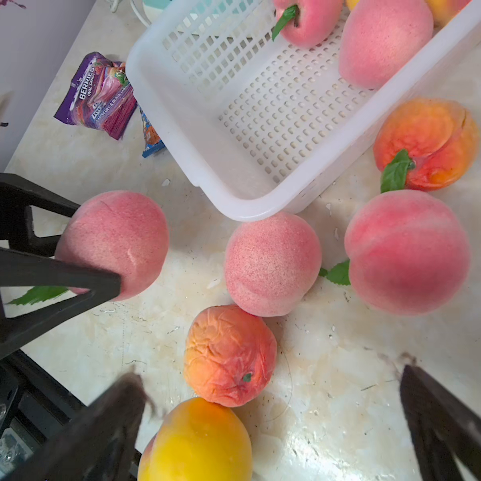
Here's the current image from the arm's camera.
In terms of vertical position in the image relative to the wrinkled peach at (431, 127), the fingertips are further down.
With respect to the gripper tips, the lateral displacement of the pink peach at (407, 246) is 8.2 cm right.
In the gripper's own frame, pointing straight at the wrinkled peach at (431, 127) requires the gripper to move up.
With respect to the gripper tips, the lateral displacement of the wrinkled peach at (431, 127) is 11.1 cm right.
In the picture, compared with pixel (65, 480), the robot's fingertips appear higher.
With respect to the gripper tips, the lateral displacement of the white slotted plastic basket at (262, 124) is 1.4 cm left.
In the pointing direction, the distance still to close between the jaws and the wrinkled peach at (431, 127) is 14.0 cm.
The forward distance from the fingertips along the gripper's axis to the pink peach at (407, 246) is 8.2 cm.
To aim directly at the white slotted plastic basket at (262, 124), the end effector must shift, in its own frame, up.
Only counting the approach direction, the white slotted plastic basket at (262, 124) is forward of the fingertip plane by 28.2 cm.
